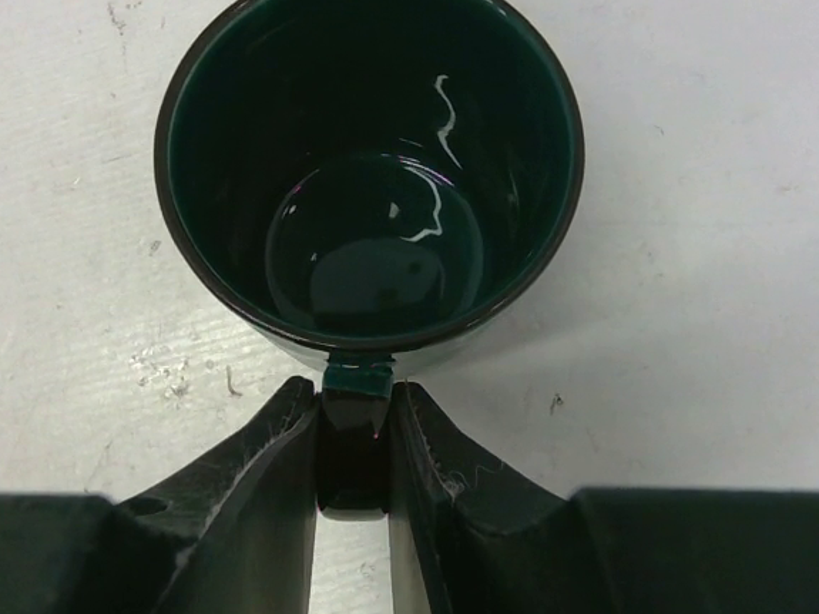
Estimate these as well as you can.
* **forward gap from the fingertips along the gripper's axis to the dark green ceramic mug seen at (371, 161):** 7.8 centimetres
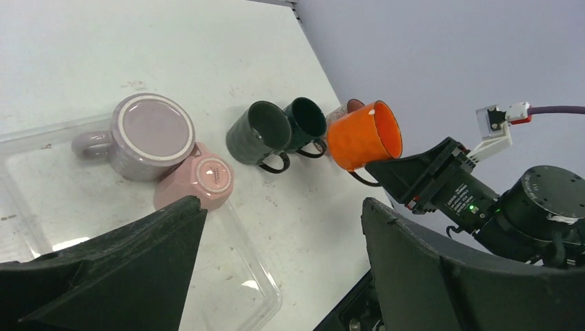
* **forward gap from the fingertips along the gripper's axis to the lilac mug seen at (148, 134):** 18.2 centimetres
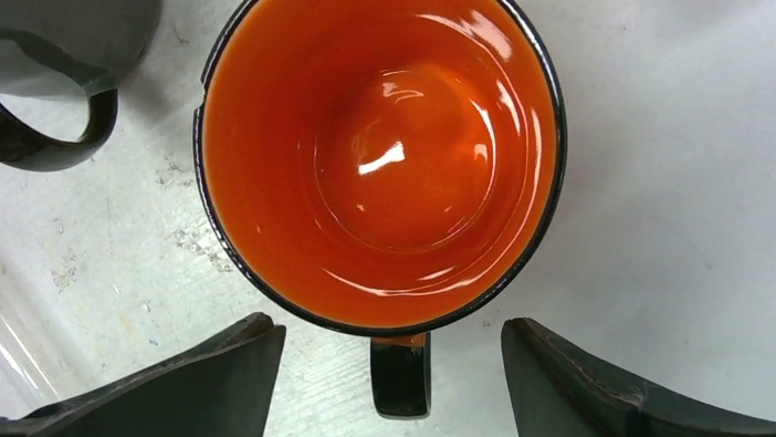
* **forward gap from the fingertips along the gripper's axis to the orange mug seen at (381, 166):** 6.6 centimetres
